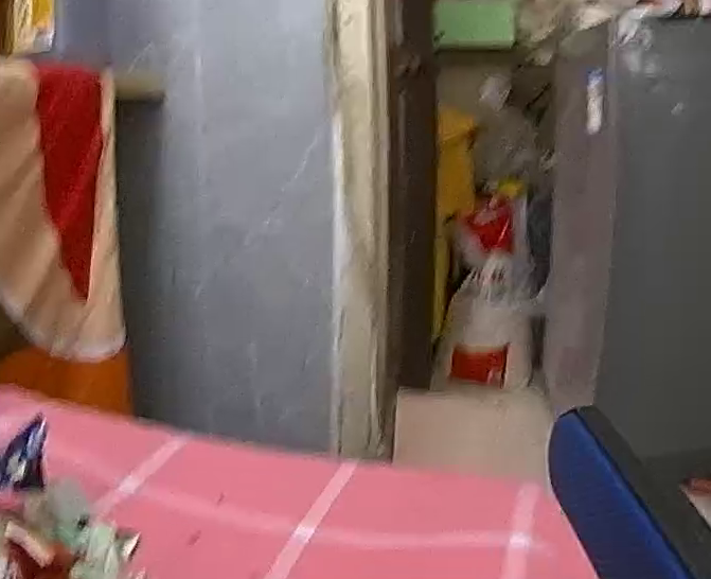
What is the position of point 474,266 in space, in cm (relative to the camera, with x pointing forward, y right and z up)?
(160.0, 29.5, 5.4)

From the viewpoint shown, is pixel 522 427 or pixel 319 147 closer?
pixel 319 147

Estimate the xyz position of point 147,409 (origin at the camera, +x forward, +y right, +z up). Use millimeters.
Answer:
(825, -272, -164)

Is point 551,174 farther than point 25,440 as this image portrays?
Yes

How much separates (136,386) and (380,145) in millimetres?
441

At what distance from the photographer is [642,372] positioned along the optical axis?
105.5cm

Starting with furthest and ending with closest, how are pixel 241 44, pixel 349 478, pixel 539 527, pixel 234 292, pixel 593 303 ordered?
pixel 593 303 > pixel 234 292 > pixel 241 44 > pixel 349 478 > pixel 539 527

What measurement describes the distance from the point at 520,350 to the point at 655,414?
571mm

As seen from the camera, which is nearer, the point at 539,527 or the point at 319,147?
the point at 539,527

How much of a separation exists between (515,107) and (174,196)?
1083mm

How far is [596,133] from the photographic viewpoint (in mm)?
1074

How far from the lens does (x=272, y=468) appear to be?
36.5 cm

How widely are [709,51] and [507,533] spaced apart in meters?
0.944

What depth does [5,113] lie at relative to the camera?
45.2 centimetres

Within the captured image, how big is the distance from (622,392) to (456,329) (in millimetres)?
619

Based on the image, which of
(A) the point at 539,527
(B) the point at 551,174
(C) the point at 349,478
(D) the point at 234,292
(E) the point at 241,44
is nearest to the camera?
(A) the point at 539,527

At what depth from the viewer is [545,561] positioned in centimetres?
26.2

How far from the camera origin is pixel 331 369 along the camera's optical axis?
0.765 metres

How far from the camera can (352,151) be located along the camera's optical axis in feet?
2.307

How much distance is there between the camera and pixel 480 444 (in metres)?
1.364

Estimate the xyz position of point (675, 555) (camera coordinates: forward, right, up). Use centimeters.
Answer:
(7.5, 4.4, -3.6)

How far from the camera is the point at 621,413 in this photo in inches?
42.60

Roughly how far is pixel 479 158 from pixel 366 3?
103.4 centimetres
